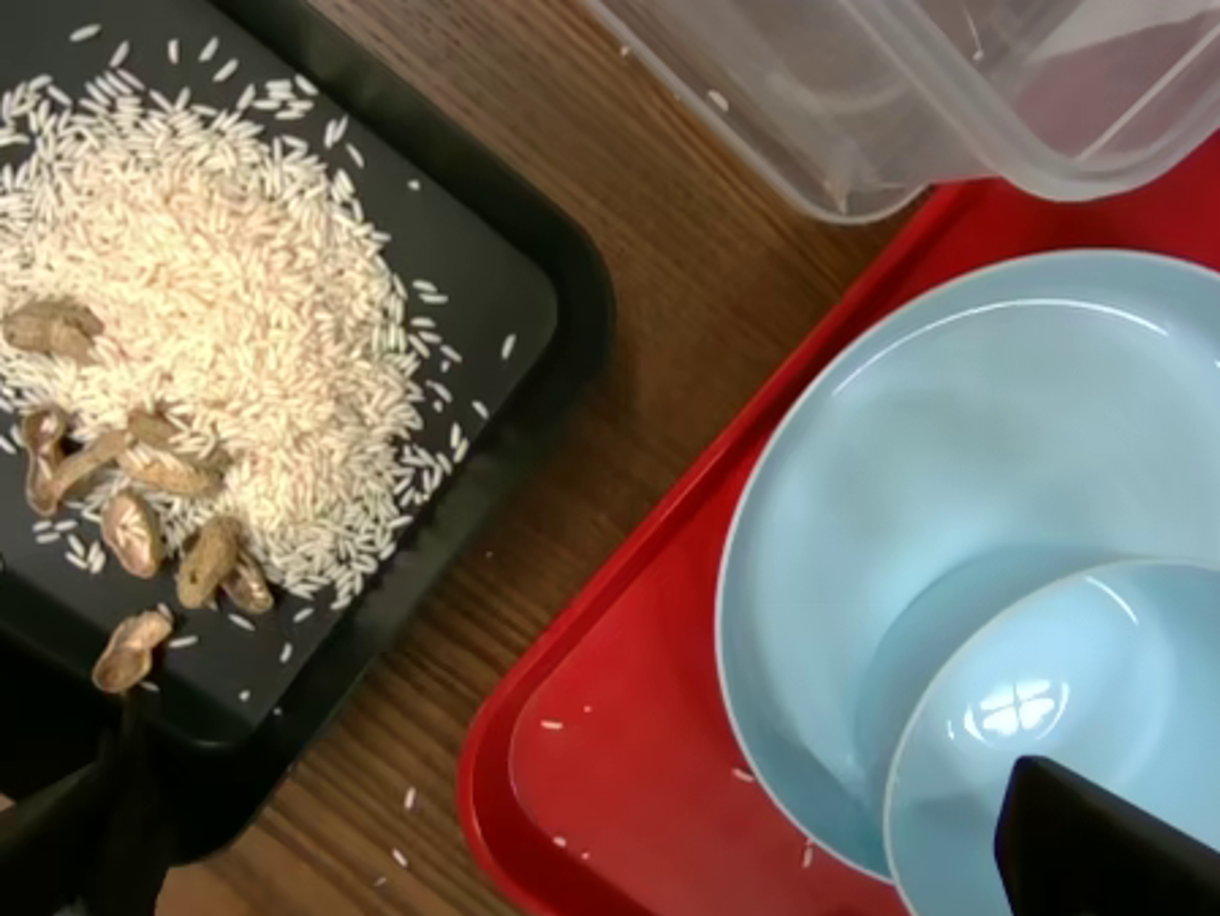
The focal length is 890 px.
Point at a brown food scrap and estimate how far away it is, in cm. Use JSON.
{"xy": [210, 558], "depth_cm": 22.7}
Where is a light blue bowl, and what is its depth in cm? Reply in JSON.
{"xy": [1153, 675], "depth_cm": 26.3}
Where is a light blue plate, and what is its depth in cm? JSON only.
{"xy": [1085, 406], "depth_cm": 24.5}
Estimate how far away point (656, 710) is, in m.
0.258
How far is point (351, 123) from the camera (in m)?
0.215
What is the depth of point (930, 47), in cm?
12.5
